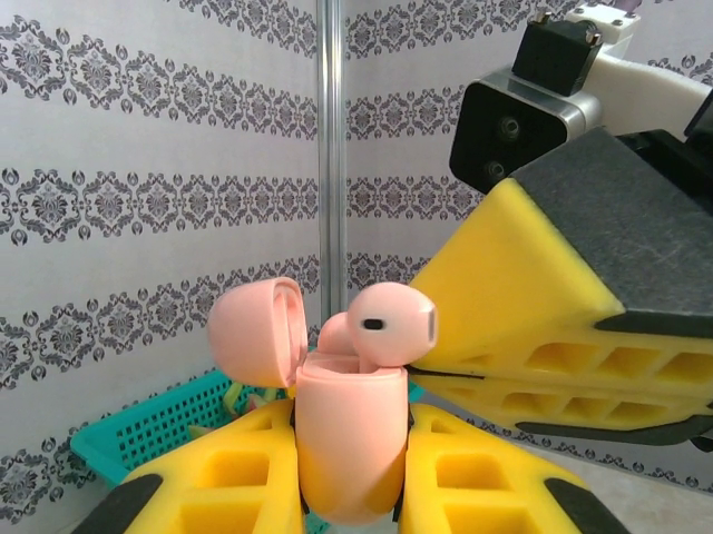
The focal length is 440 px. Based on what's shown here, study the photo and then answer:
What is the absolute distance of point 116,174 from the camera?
480mm

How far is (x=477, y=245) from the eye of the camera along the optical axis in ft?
0.278

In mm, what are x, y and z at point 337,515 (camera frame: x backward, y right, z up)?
(-74, -2, -42)

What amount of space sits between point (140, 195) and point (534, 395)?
1.674ft

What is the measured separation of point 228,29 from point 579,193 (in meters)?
0.635

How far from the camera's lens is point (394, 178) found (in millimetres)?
742

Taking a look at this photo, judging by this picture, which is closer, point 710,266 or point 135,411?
point 710,266

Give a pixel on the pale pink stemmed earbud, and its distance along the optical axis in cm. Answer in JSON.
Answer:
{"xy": [391, 323], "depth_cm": 7.5}

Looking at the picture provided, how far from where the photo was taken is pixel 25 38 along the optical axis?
39.8 centimetres

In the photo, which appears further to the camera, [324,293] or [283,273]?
[324,293]

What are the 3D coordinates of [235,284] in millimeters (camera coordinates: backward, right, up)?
(-643, -166, -20)

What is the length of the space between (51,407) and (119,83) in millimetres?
350

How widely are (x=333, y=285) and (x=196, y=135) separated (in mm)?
364

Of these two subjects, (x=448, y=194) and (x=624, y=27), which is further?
(x=448, y=194)

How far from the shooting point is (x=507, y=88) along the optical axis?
146 mm

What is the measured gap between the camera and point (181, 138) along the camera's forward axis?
0.546 m

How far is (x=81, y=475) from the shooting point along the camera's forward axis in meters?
0.472

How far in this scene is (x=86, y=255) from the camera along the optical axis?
46.0 cm
